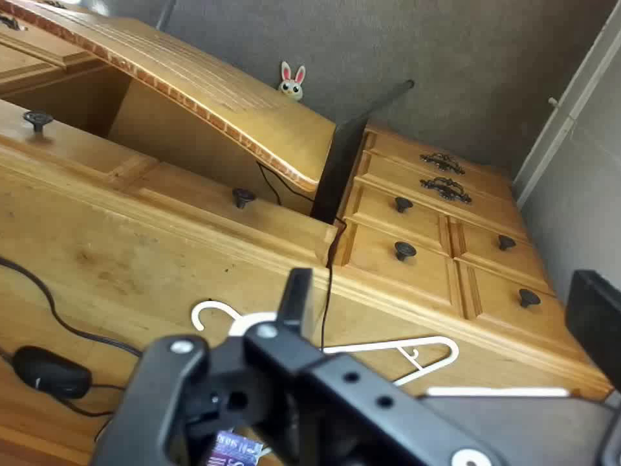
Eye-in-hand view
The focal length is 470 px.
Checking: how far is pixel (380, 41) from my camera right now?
105.0 cm.
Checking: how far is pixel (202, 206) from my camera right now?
58.2 cm.
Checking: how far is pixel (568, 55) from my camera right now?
98.4 cm.
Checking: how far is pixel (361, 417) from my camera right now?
8.0 cm.
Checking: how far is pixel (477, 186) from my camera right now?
98.0 cm.
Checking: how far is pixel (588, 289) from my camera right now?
14.2 cm.
